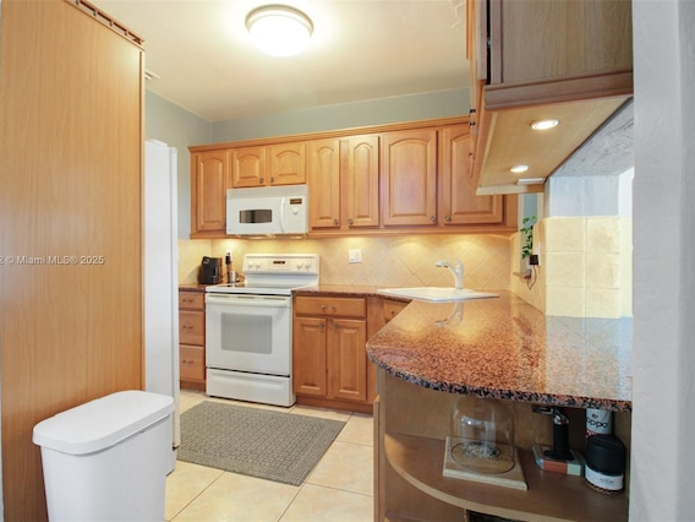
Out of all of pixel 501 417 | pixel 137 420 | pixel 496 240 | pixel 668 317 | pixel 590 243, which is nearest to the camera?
pixel 668 317

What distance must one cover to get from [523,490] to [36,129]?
5.90ft

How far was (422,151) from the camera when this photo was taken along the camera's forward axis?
9.35 ft

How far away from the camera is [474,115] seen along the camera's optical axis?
136cm

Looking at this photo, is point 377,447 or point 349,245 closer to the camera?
point 377,447

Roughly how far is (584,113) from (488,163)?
50 centimetres

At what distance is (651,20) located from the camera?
0.51 m

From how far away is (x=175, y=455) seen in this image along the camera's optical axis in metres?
2.01

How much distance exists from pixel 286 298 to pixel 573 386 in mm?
2297

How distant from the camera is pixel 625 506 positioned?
750mm

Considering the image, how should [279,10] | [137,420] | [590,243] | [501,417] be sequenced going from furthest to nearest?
[279,10] → [590,243] → [137,420] → [501,417]

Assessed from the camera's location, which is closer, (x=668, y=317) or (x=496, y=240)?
(x=668, y=317)

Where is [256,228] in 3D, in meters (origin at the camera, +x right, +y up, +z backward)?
(-0.80, 0.28, -3.17)

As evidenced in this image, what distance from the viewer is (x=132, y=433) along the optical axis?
1185mm

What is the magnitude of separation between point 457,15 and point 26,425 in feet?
9.14

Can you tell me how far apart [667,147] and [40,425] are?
5.55ft

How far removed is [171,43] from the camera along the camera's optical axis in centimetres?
237

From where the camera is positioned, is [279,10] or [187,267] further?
[187,267]

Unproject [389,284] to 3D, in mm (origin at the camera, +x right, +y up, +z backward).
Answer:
(364, -208, -3186)

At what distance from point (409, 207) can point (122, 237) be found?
2.00m

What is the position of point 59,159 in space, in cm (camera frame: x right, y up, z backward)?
(-106, 37, -131)

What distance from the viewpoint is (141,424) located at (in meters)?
1.22

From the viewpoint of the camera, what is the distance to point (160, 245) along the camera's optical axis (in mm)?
1924
